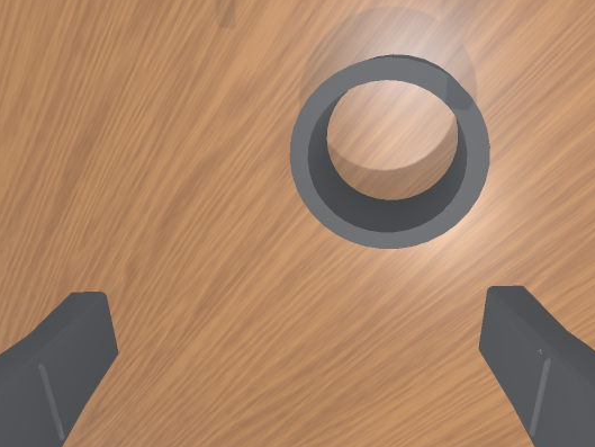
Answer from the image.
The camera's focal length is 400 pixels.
<question>So how far away from us is the spot at column 151, row 365 in this picture?</question>
<answer>Approximately 37.7cm</answer>
<question>14cm — is the spot at column 591, row 25 closer than that to the camera?</question>
<answer>No</answer>
<question>How far is the spot at column 477, row 184 to the spot at column 591, row 25?</question>
<answer>Approximately 9.6cm</answer>
<question>how far is the spot at column 348, row 269 from the spot at column 252, row 88 in real life</question>
<answer>Approximately 13.6cm</answer>
